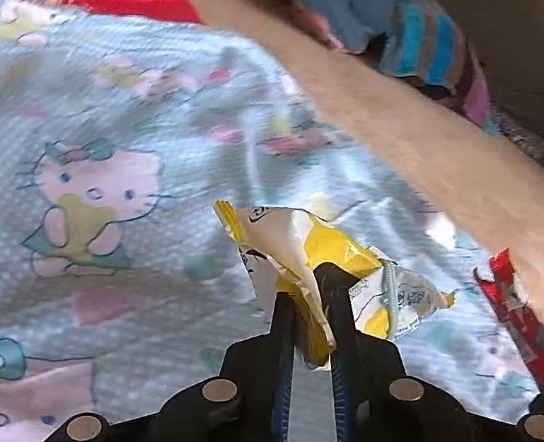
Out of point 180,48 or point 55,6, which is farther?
point 180,48

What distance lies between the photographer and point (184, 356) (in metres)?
0.204

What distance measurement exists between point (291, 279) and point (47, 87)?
293 mm

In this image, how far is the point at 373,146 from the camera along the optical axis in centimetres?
61.4

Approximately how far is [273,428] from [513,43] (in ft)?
5.531

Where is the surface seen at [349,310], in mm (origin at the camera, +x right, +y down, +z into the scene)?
(20, 23, 110)

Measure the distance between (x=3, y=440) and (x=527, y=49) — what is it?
1718 millimetres

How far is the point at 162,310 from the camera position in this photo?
0.227 meters

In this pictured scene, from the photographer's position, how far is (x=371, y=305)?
13.5cm

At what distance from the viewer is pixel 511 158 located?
1.003 meters

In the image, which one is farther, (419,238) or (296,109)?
(296,109)

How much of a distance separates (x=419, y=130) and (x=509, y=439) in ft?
2.588

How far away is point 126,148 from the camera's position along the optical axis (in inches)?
11.81

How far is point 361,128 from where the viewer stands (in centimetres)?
65.2

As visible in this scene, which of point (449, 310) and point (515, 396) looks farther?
point (449, 310)

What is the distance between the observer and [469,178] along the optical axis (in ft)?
2.282

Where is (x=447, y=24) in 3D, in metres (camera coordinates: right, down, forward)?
(0.475, -0.540, 1.039)
